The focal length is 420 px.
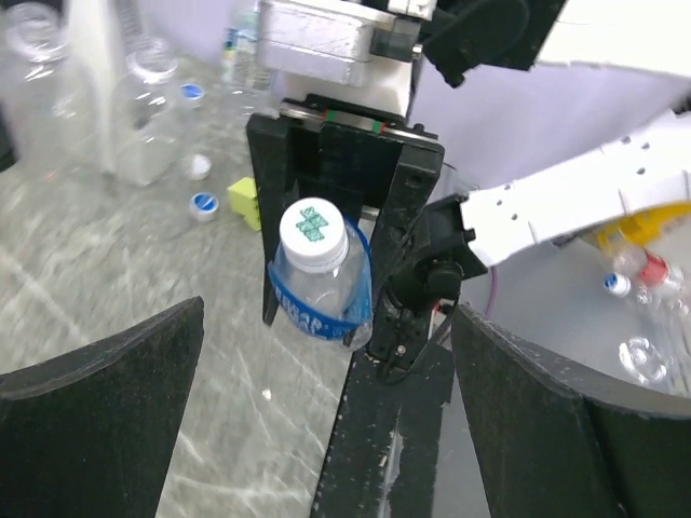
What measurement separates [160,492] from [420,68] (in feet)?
0.84

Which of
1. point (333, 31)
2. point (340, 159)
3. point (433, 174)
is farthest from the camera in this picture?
point (340, 159)

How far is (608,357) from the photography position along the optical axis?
0.62m

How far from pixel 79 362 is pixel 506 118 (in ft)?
2.18

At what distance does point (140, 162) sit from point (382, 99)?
306mm

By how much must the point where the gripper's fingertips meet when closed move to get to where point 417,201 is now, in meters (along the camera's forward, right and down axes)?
(0.059, 0.042, -0.047)

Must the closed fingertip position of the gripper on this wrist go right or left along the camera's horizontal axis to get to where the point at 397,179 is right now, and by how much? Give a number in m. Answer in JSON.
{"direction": "right", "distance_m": 0.031}

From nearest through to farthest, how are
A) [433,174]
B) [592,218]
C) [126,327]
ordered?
1. [433,174]
2. [592,218]
3. [126,327]

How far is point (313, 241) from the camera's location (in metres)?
0.19

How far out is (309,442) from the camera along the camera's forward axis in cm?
40.2

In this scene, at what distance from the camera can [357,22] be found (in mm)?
143

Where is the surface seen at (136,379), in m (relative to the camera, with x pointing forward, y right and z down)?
(0.101, -0.050, 0.028)

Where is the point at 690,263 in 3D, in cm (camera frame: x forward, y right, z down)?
(75.7, 62.7, 0.4)

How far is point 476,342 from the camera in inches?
4.67

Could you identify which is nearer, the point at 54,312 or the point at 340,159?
the point at 340,159

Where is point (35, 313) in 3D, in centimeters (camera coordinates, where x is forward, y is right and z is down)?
(37.1, -27.4, 4.6)

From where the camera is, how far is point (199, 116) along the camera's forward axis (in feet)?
1.87

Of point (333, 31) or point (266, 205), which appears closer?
point (333, 31)

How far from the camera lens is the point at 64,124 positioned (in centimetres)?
31.9

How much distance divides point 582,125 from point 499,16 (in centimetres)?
49.3

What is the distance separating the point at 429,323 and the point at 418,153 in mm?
348

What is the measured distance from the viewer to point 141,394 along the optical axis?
0.10m

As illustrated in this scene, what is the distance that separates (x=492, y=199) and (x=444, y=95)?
11.44 inches

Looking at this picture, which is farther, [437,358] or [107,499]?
[437,358]

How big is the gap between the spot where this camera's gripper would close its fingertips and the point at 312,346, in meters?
0.32

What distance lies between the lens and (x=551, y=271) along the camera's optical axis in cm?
67.6

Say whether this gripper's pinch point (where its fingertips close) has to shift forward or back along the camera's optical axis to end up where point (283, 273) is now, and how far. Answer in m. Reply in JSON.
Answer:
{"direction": "forward", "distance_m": 0.066}
